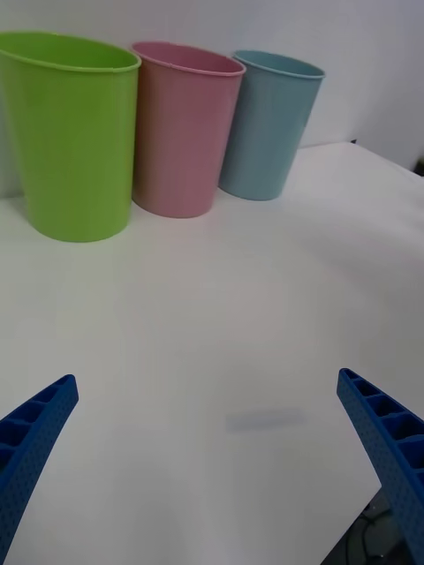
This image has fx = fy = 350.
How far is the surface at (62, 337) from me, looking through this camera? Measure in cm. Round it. around 38 cm
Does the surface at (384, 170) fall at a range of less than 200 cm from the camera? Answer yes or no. yes
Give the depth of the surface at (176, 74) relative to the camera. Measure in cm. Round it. around 44 cm
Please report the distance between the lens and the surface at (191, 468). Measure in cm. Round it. around 30 cm
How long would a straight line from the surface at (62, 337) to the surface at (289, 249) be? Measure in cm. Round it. around 37 cm
